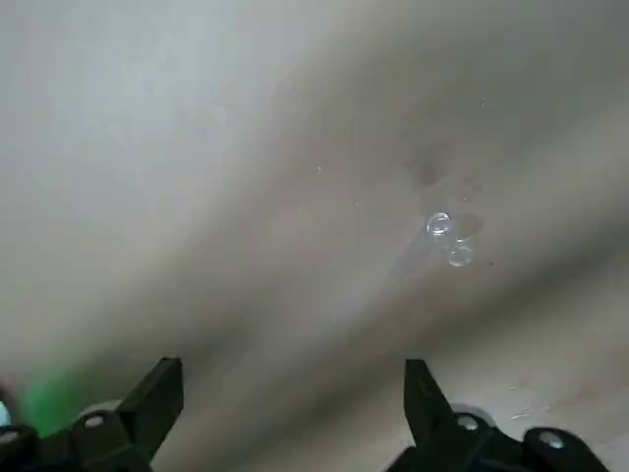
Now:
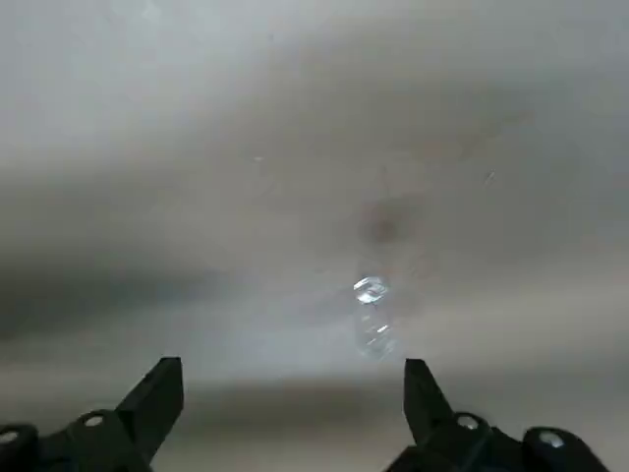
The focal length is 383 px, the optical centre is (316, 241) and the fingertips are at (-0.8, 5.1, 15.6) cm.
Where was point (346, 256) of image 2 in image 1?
[408, 209]
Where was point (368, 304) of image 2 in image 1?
[442, 235]
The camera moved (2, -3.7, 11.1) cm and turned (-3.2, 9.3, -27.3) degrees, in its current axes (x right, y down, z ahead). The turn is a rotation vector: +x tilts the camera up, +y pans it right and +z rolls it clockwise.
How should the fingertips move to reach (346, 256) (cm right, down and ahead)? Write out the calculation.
In image 1: (408, 209)
Lens distortion: small
With the camera's turn undone = (408, 209) rotated by (3.2, -9.3, 27.3) degrees = (356, 220)
Disparity in y = 220 - 256 = -36 px
Pixels from centre = 220 - 241 = -21 px
Depth = (focal length * move down - pixels from centre * move ahead) / disparity = (383 * (-3.7) - (-21) * 11.1) / (-36) = (-1417.1 - (-233.1)) / (-36) = -1184 / (-36) = 32.9 cm
Right of the camera = (x - centre x) * depth / focal length = (346 - 316) * 32.9 / 383 = 2.6 cm
Down from the camera = (y - centre y) * depth / focal length = (256 - 241) * 32.9 / 383 = 1.3 cm
Offset = (right, down, depth) - fingertips = (2.6, 1.3, 32.9) - (-0.8, 5.1, 15.6) = (3.4, -3.8, 17.3) cm
Between the fingers? no
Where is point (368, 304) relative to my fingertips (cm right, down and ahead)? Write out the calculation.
In image 1: (442, 235)
Lens distortion: small
With the camera's turn undone = (442, 235) rotated by (3.2, -9.3, 27.3) degrees = (372, 257)
Disparity in y = 257 - 304 = -47 px
Pixels from centre = 257 - 241 = 16 px
Depth = (focal length * move down - pixels from centre * move ahead) / disparity = (383 * (-3.7) - 16 * 11.1) / (-47) = (-1417.1 - 177.6) / (-47) = -1594.7 / (-47) = 33.9 cm
Right of the camera = (x - centre x) * depth / focal length = (368 - 316) * 33.9 / 383 = 4.6 cm
Down from the camera = (y - centre y) * depth / focal length = (304 - 241) * 33.9 / 383 = 5.6 cm
Offset = (right, down, depth) - fingertips = (4.6, 5.6, 33.9) - (-0.8, 5.1, 15.6) = (5.4, 0.5, 18.3) cm
Between the fingers? no
